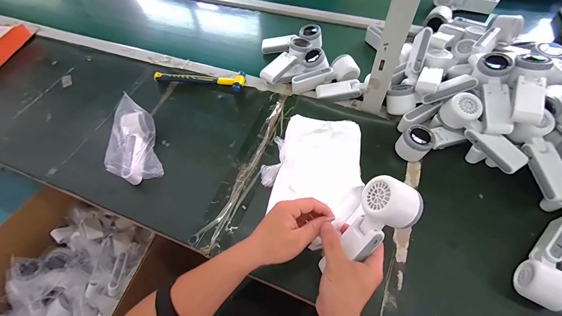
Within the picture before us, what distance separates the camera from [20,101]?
71.7 cm

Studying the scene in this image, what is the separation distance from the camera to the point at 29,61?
2.713 ft

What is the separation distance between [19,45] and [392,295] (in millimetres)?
1229

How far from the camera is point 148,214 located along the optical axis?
53.8cm

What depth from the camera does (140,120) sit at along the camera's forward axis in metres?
0.577

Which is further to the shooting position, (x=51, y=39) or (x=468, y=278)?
(x=51, y=39)

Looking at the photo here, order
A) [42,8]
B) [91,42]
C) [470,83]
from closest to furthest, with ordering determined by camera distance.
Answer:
[470,83]
[91,42]
[42,8]

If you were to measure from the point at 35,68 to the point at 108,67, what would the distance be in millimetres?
241

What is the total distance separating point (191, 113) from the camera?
25.91 inches

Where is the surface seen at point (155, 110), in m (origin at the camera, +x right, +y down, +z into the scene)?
(-0.321, -0.122, 0.674)

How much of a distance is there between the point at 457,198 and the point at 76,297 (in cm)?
93.9

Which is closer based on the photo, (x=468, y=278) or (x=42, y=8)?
(x=468, y=278)

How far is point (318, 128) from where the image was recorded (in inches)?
20.83

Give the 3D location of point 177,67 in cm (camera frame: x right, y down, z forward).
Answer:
(-29.5, -25.6, 75.1)

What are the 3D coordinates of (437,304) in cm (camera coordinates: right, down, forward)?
(24.7, 23.3, 41.9)

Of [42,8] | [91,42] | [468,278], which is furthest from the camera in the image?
[42,8]

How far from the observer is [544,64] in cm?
48.0

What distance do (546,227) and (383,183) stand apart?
0.367 meters

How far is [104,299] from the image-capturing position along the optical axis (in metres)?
0.704

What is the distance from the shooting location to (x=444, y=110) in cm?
52.2

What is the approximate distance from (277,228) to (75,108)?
27.23 inches

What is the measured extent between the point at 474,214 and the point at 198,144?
1.900ft
